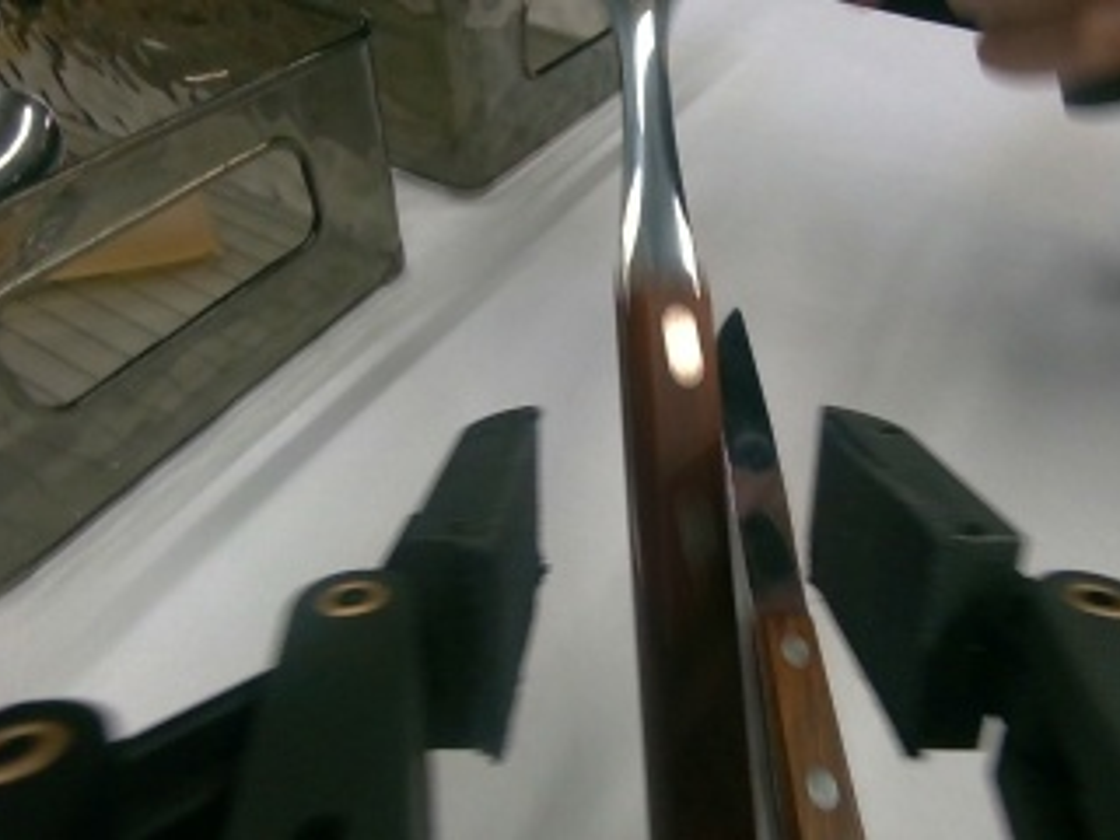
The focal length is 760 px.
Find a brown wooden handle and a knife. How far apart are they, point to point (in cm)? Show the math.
Brown wooden handle: at (806, 754), depth ~ 14.5 cm
Knife: at (775, 600), depth ~ 17.0 cm
Difference in the image plane ~ 2.3 cm
Depth difference = 17.0 - 14.5 = 2.5 cm
Straight-line distance = sqrt(difference in the image plane**2 + depth difference**2) = sqrt(2.3**2 + 2.5**2) = 3.4 cm
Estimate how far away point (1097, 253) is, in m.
0.281
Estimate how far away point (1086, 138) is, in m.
0.341
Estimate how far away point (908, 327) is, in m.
0.248
